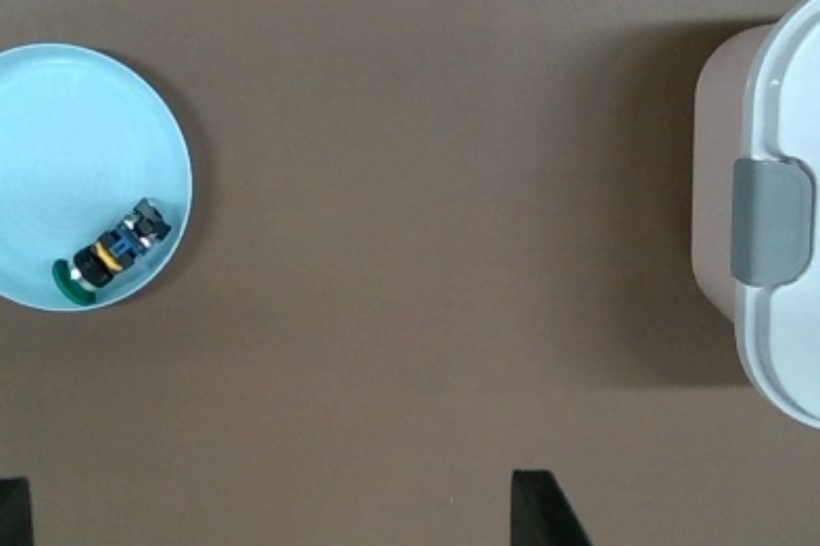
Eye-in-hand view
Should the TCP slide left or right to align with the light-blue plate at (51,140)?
left
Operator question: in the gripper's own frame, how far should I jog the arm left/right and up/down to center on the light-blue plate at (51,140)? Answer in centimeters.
18.2 cm to the left, then 5.6 cm up
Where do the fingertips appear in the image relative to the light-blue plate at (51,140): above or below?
below
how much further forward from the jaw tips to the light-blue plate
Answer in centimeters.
40.0 cm
